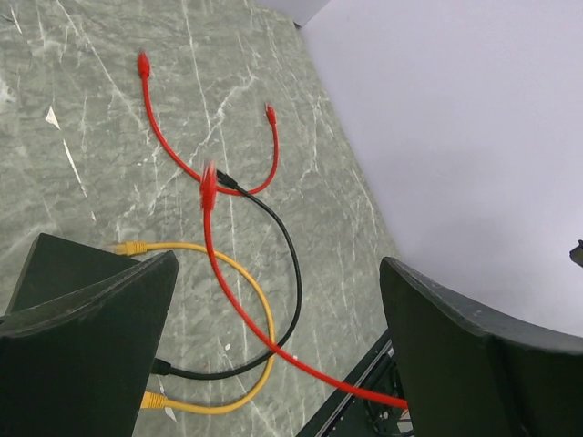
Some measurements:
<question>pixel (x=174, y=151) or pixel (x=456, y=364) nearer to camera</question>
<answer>Pixel (x=456, y=364).</answer>
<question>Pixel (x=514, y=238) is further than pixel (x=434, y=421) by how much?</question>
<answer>0.605 m.</answer>
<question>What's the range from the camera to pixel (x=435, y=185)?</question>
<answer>0.762 m.</answer>
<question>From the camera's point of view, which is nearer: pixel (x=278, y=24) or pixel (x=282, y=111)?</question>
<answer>Pixel (x=282, y=111).</answer>
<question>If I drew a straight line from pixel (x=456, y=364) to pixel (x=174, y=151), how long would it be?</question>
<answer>0.420 m.</answer>
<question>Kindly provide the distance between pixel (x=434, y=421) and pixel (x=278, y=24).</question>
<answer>0.836 m.</answer>
